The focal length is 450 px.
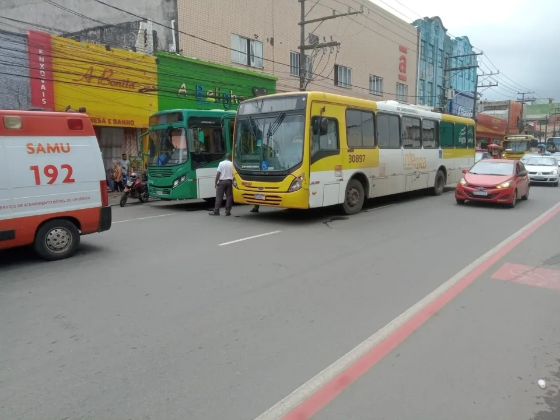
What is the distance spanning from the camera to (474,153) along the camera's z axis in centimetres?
2028

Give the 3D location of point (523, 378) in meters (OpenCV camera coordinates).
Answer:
(1.93, 1.34, 3.58)

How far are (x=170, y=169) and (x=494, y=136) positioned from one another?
5307 cm

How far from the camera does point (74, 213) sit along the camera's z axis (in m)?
7.49

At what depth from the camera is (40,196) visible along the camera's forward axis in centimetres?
704

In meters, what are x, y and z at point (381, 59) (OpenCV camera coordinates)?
(7.93, -11.77, 35.28)

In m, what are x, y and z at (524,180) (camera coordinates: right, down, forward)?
(7.94, -0.96, 14.66)

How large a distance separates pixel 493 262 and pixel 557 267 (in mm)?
917

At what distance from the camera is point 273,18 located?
2562cm

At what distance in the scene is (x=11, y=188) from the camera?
6.70m

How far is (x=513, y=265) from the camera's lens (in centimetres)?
699

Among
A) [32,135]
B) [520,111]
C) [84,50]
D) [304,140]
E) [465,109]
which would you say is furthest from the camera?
[520,111]

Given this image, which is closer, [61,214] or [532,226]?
[61,214]

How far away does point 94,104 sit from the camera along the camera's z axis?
57.5 ft

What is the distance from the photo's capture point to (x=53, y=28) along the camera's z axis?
74.1ft

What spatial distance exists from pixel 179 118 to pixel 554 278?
1062 cm

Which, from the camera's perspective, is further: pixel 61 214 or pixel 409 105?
pixel 409 105

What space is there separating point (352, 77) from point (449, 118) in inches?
628

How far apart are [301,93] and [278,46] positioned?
1705 centimetres

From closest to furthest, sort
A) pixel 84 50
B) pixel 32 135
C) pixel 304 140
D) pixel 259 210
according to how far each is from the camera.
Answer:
pixel 32 135, pixel 304 140, pixel 259 210, pixel 84 50

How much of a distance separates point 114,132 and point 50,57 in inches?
152

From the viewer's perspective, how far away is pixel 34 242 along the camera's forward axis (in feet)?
23.2
